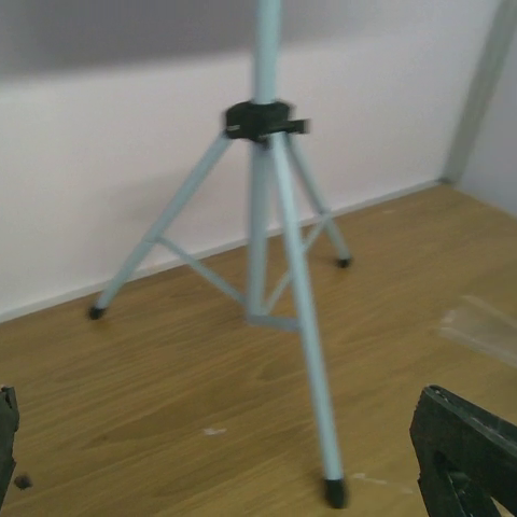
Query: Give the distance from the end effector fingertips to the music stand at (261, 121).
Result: About 0.281 m straight-line.
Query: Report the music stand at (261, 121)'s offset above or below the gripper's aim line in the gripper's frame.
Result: The gripper should go 0.030 m up.
